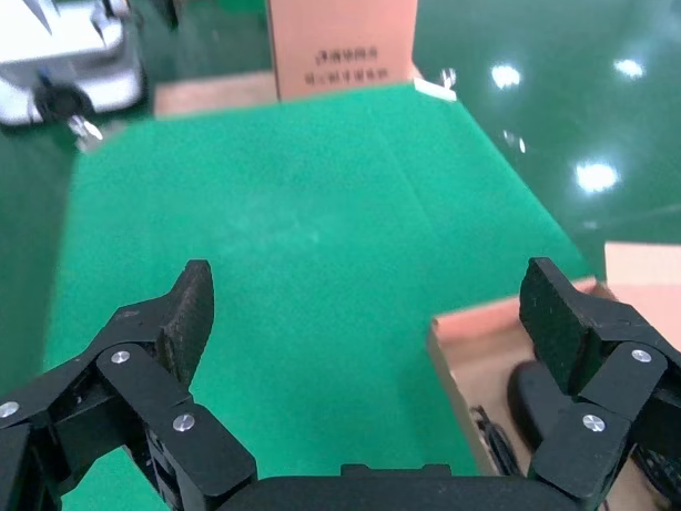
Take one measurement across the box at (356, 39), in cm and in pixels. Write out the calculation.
Physical span ~ 39.9 cm
Edges: (272, 39), (413, 39)
Apparent span = 413 - 272 = 141 px
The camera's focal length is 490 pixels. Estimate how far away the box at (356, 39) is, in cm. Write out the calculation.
Depth = focal length * physical span / apparent span = 490 * 39.9 / 141 = 138.7 cm
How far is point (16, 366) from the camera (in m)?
1.281
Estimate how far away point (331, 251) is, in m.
0.571
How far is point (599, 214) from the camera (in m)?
1.562
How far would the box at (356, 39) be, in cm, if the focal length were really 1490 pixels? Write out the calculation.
Depth = focal length * physical span / apparent span = 1490 * 39.9 / 141 = 421.6 cm
